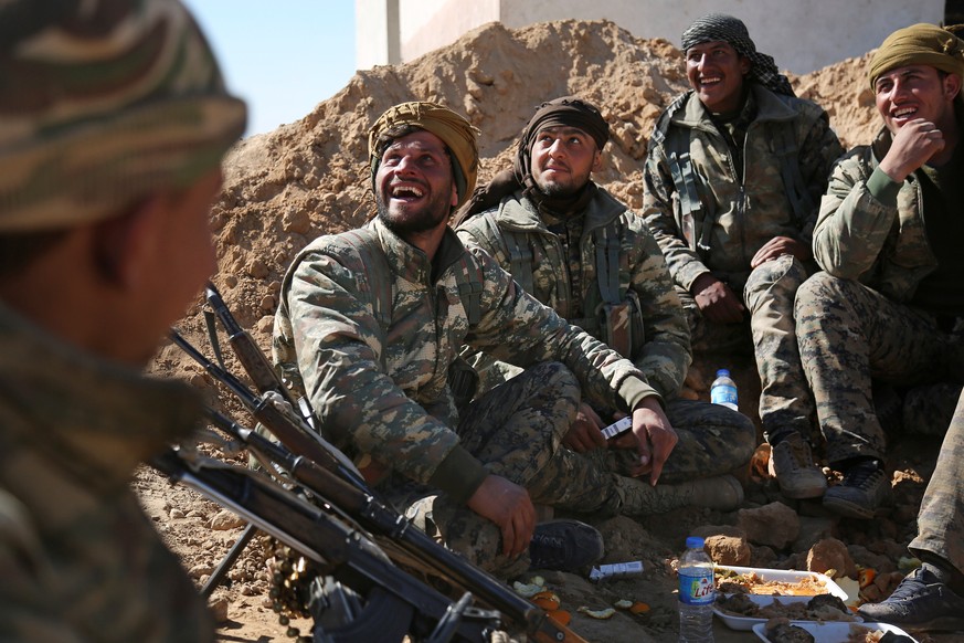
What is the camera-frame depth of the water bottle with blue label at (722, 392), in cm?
568.8
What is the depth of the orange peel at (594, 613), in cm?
386.1
